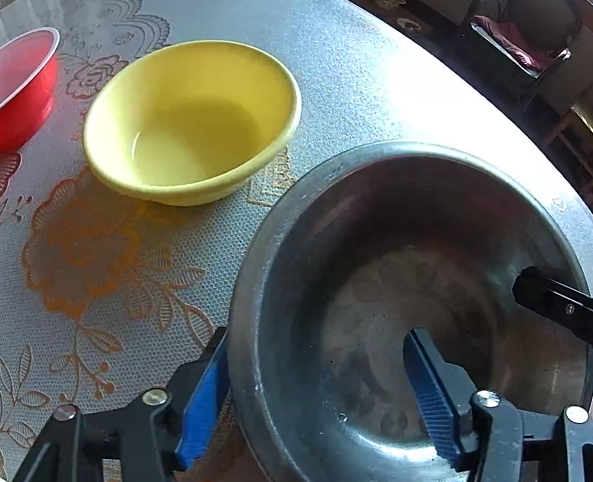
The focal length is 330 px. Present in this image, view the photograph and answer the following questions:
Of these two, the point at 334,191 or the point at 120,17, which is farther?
the point at 120,17

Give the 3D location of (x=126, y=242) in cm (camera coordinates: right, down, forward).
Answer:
(-9.1, 0.1, 15.8)

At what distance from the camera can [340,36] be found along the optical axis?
257 millimetres

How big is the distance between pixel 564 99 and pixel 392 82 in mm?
1924

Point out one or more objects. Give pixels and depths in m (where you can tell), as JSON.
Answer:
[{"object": "desk", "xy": [333, 50], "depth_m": 0.245}, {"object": "yellow bowl", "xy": [189, 119], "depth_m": 0.191}, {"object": "steel bowl", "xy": [367, 309], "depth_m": 0.156}, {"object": "red bowl", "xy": [3, 86]}]

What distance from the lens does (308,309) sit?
139 mm

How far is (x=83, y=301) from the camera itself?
0.468ft

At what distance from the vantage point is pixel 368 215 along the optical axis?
14.5 cm

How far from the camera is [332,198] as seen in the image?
0.126 meters

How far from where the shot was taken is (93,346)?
0.442 ft

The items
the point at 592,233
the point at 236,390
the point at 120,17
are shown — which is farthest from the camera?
the point at 120,17

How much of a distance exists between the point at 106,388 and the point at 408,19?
7.917 ft

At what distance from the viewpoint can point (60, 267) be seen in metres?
0.147

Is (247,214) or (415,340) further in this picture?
(247,214)

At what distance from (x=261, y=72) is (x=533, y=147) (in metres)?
0.249

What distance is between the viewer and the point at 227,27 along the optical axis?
246 millimetres

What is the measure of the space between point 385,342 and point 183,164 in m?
0.148

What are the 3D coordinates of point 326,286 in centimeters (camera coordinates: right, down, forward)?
(1.3, 2.1, 14.7)
